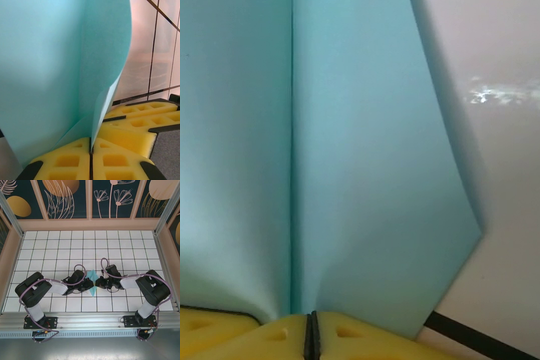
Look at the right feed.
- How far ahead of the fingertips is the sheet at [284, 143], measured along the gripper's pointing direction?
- 1.7 cm
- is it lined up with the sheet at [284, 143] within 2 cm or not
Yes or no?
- no
